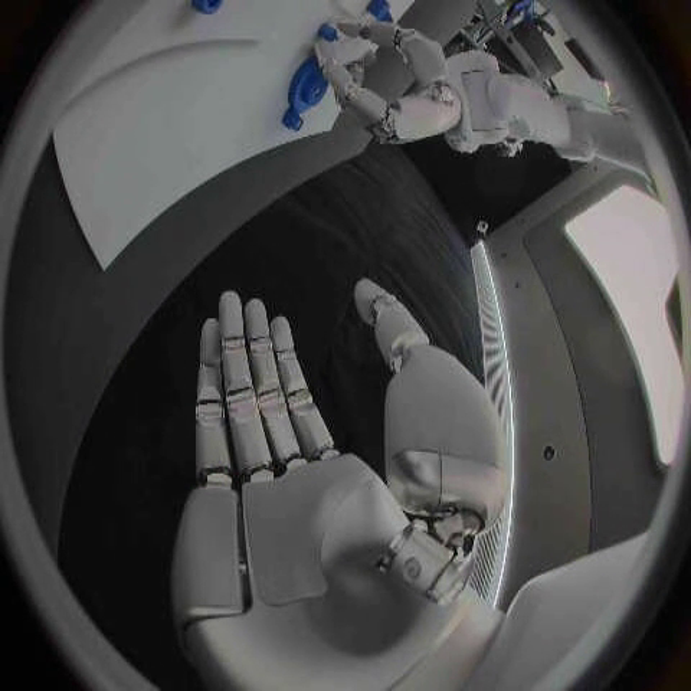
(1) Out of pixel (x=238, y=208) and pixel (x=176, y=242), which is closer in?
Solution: pixel (x=176, y=242)
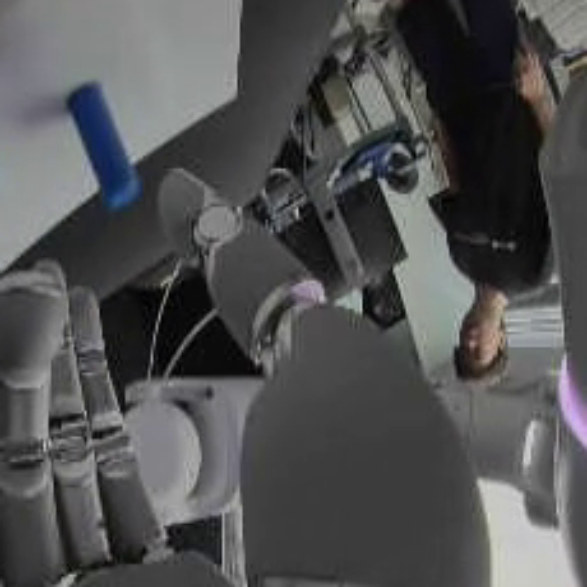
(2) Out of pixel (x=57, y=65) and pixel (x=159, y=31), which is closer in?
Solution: pixel (x=57, y=65)
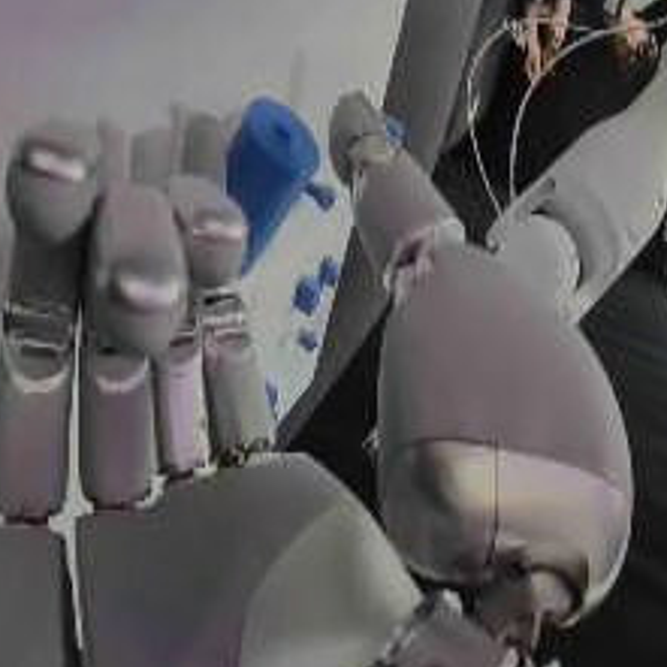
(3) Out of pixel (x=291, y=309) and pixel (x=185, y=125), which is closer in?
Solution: pixel (x=185, y=125)
